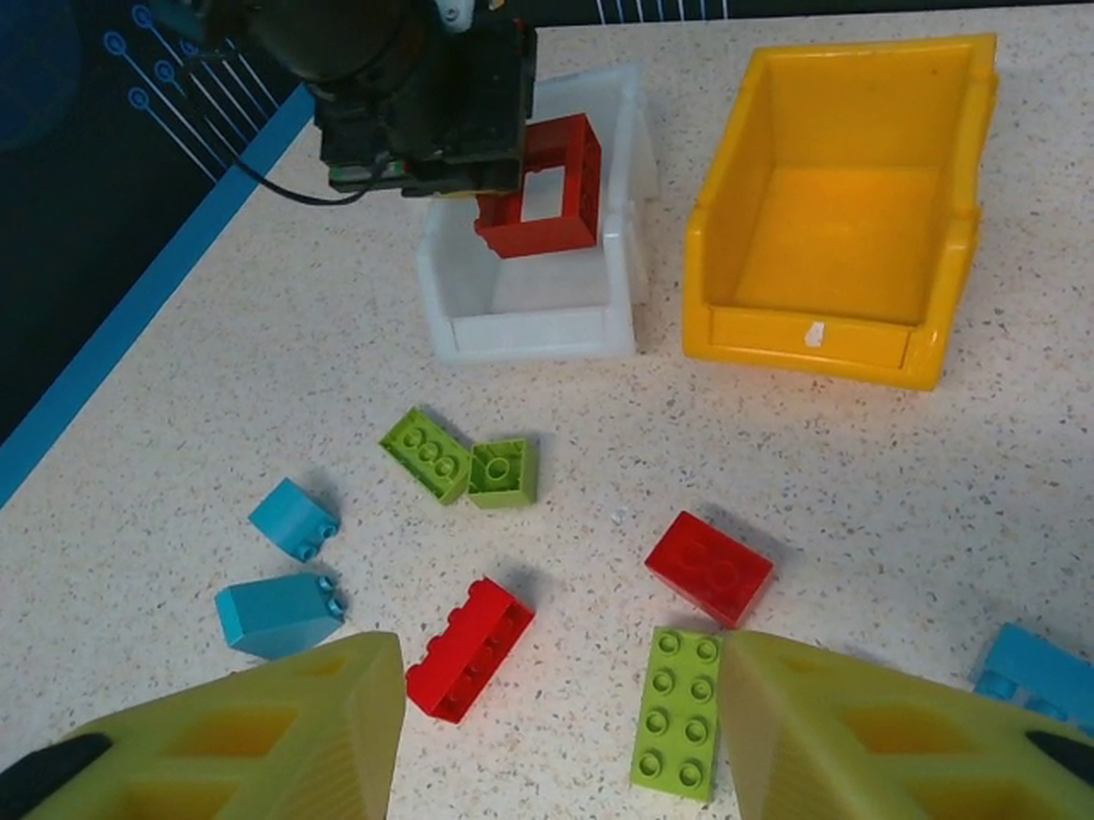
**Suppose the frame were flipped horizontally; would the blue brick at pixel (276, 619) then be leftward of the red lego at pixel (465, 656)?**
no

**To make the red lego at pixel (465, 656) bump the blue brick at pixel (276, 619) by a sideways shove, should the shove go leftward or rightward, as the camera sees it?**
leftward

